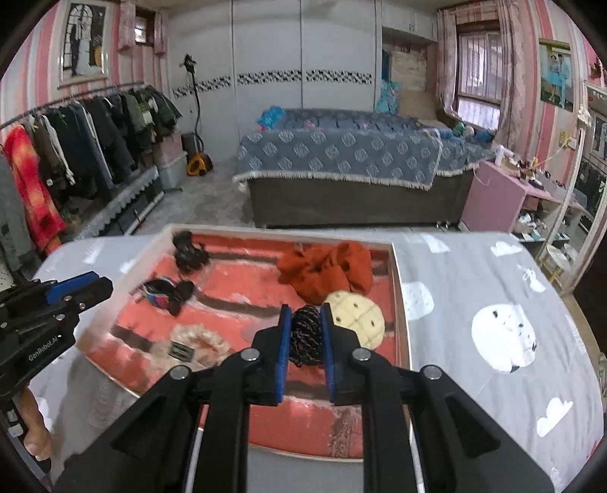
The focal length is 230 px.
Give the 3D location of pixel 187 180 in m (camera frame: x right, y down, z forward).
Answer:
(-1.497, -0.878, 2.644)

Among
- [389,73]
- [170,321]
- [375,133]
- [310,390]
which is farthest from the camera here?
[389,73]

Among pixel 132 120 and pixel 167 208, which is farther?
pixel 167 208

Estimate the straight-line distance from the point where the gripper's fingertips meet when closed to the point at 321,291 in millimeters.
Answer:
99

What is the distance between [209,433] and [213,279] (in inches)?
10.12

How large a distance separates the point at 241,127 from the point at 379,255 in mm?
3302

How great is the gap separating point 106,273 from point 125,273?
97 millimetres

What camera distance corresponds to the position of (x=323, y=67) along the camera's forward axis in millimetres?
2434

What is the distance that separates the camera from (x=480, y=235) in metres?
0.339

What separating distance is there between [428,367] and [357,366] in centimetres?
2.4

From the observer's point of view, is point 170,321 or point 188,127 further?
point 188,127

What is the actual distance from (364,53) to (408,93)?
2.862 feet

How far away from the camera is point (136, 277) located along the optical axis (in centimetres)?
26.0

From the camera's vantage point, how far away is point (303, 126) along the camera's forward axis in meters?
2.194

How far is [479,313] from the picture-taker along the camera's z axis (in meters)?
0.211

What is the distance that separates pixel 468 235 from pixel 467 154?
144.0 cm

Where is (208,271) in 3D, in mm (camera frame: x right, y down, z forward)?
(-126, 30, 289)

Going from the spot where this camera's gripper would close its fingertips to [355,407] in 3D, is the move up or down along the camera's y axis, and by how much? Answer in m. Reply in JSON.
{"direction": "down", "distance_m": 0.093}

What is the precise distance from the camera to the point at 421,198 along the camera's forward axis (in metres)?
1.510

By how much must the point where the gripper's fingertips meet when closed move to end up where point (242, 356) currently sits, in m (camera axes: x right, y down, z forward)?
(-0.022, 0.000, -0.058)

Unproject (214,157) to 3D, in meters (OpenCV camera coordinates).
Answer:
(-1.335, -1.373, 3.138)

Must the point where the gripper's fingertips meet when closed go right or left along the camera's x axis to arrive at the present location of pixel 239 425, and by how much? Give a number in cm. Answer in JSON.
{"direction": "left", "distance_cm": 1.7}

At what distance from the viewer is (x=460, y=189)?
57.15 inches

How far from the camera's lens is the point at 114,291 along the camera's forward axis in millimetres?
219

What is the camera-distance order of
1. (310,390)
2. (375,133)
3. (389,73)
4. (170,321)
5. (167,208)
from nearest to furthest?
(310,390) < (170,321) < (375,133) < (167,208) < (389,73)

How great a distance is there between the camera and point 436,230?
1653 millimetres
